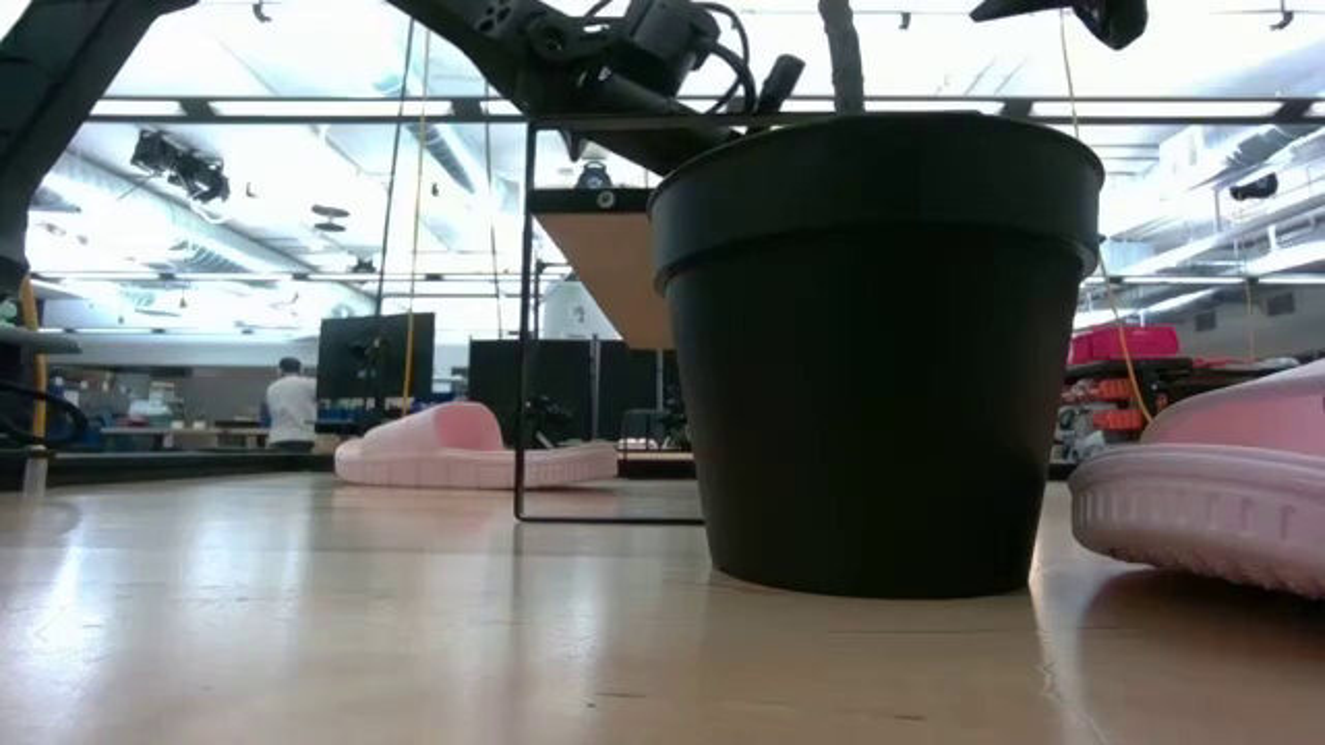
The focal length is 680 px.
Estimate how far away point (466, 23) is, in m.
0.477
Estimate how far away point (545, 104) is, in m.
0.502
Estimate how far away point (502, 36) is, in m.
0.473
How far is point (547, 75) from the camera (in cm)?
48.0
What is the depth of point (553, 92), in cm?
48.4
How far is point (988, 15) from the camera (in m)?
0.486
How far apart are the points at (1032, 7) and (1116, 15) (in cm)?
6.0
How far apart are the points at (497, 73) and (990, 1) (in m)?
0.361
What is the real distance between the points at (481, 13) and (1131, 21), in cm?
46.4
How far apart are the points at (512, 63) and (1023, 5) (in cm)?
36.2
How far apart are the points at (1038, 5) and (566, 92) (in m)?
0.338
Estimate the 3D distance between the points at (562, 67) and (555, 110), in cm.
3.9
